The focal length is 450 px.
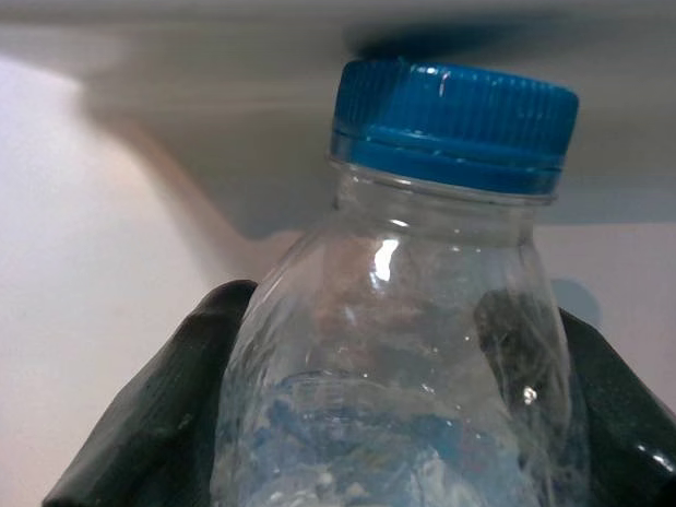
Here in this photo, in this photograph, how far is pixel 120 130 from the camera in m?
0.10

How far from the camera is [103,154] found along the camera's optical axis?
10.4cm

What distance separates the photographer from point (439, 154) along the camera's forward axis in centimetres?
6.0

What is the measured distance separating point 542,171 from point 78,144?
10.0 cm

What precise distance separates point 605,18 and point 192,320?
7.2cm

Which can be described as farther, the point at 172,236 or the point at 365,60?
the point at 172,236

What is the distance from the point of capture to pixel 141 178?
0.11m

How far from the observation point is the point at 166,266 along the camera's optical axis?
4.14 inches

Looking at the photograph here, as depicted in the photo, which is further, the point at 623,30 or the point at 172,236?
the point at 172,236

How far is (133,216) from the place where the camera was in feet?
0.35

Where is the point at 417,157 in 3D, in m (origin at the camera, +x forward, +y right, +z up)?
(0.061, 0.011, 0.013)

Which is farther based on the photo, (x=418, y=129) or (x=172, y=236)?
(x=172, y=236)

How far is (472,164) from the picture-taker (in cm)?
6.0

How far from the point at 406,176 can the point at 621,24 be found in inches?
1.45

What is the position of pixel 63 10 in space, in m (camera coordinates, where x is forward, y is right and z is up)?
(0.065, -0.040, 0.035)

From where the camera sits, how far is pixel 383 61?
0.06 meters

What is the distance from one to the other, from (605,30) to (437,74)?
0.03m

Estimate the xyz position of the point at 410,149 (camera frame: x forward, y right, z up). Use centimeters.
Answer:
(6.0, 1.0, 1.4)

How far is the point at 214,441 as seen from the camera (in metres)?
0.06
